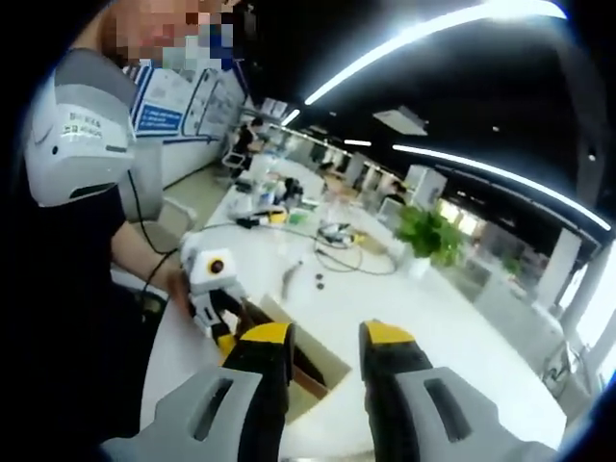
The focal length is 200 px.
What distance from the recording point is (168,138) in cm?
201.2

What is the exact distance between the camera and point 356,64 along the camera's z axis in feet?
6.80

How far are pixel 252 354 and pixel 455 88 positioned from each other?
322.7cm

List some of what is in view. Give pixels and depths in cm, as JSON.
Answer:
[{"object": "open brown carton", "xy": [309, 383], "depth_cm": 14.3}]

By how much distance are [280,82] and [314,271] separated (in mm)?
5370

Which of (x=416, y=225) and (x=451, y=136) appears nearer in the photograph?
(x=416, y=225)

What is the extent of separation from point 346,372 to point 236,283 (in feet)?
0.70

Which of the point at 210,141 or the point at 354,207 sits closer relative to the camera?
the point at 354,207

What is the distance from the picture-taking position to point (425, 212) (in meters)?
0.82

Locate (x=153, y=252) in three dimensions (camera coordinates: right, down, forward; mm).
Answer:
(-325, 41, 288)

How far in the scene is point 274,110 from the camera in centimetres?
510.9

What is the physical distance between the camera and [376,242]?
1119 millimetres

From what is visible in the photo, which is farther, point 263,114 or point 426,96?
point 263,114

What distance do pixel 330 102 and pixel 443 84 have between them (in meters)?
3.22

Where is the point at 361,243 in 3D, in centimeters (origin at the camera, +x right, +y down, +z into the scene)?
(18.4, 6.2, 98.7)

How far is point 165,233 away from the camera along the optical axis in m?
0.96

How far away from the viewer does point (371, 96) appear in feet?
11.09

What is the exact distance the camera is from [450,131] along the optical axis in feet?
9.89
